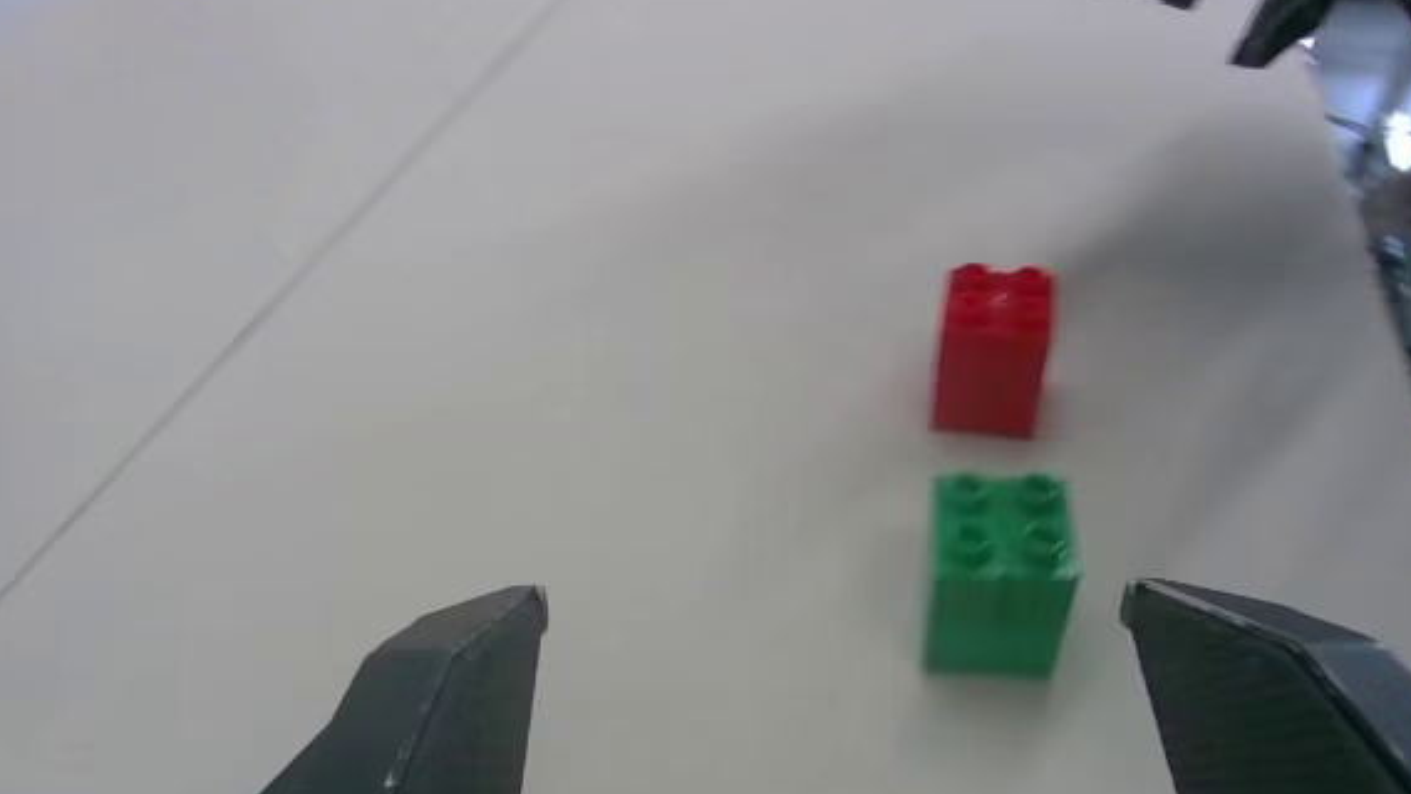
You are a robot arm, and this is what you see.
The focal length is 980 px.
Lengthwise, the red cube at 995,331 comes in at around 4.7 centimeters.
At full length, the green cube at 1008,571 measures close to 4.6 centimeters.
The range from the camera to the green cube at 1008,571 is 21.4 centimeters.
